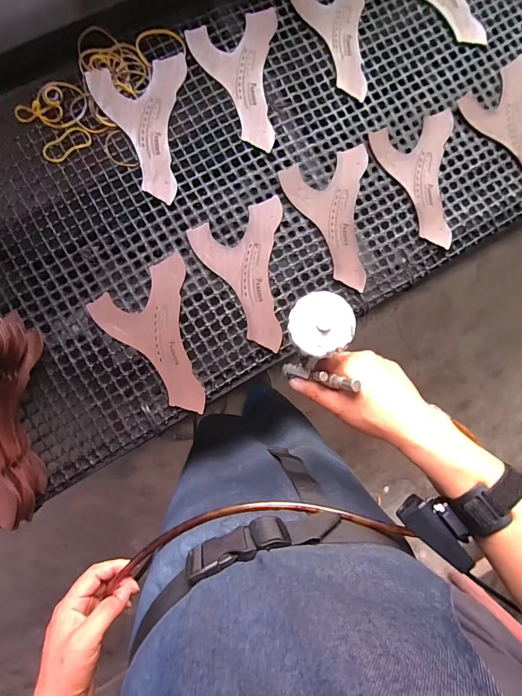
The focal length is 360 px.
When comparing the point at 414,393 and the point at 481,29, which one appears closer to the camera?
the point at 414,393

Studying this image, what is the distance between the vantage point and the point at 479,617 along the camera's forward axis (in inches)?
11.10

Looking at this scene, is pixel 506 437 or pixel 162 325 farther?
pixel 506 437

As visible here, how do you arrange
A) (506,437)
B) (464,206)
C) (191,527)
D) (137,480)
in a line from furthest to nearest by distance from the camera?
(506,437)
(137,480)
(464,206)
(191,527)

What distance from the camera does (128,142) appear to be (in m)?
0.537

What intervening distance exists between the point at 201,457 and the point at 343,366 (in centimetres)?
35.7

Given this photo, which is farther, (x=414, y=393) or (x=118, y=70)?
(x=118, y=70)

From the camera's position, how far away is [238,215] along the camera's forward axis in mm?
546

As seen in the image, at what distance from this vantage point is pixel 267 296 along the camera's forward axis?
53.5 centimetres

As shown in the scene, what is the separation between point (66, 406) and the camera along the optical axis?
507 millimetres

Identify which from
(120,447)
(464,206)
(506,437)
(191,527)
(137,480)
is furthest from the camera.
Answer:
(506,437)

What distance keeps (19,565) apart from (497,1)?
73.88 inches

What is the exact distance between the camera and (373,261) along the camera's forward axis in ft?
1.847

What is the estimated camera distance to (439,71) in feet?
1.939

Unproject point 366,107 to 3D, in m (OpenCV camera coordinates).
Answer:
(0.170, -0.385, 0.577)

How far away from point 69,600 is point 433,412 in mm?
430

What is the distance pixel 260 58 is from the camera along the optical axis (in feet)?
1.817

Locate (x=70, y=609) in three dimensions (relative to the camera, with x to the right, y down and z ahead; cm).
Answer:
(-19.9, 27.4, 37.7)

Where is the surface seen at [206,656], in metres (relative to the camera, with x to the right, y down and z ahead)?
(-0.029, 0.167, 0.195)

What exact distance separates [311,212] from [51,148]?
1.305ft

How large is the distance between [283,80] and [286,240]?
25.4 cm

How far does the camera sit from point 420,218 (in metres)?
0.569

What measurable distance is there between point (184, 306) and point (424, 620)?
439mm
